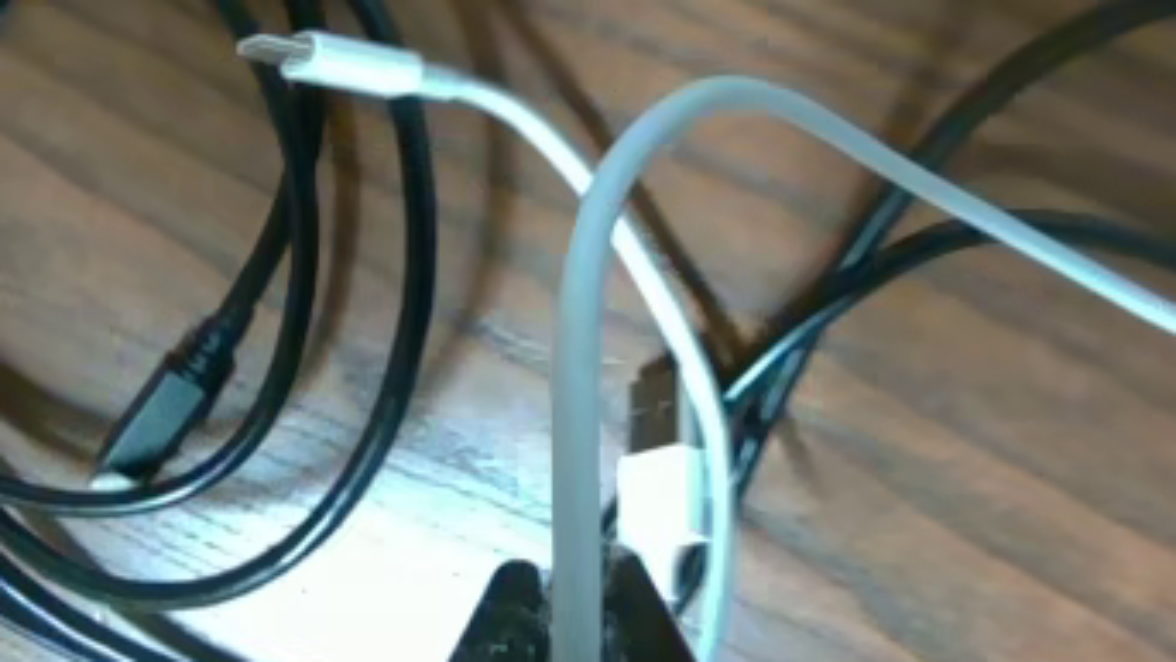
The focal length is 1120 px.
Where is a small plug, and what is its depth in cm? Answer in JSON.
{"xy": [173, 406], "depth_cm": 18.6}
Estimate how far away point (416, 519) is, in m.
0.189
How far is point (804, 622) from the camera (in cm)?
18.0
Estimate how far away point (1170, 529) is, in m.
0.169
